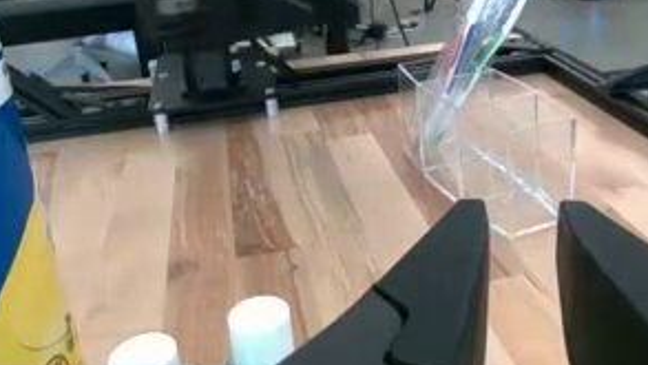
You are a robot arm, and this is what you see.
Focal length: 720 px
Say which is more distant from the camera: pixel column 304, row 297 or the wrapped toothbrush at column 487, row 38.
Answer:
The wrapped toothbrush at column 487, row 38 lies farther out.
Tell me how far into the scene pixel column 640, row 363 sits, measured from the camera. Roughly is fine.
Answer:
0.07 m or so.
Tell me how far it is between pixel column 640, row 363 and the wrapped toothbrush at column 487, row 38. Roughly is fine.
Answer:
Roughly 0.48 m.
Now determine: pixel column 529, row 74 or pixel column 377, row 235, which is farther from the camera?
Answer:
Pixel column 529, row 74 is farther.
Let me know the depth of pixel column 620, row 297. Roughly is fine.
Answer:
Maybe 0.07 m.
Pixel column 40, row 122 is how far from the camera? Roughly is fine.
Answer:
Close to 0.75 m.
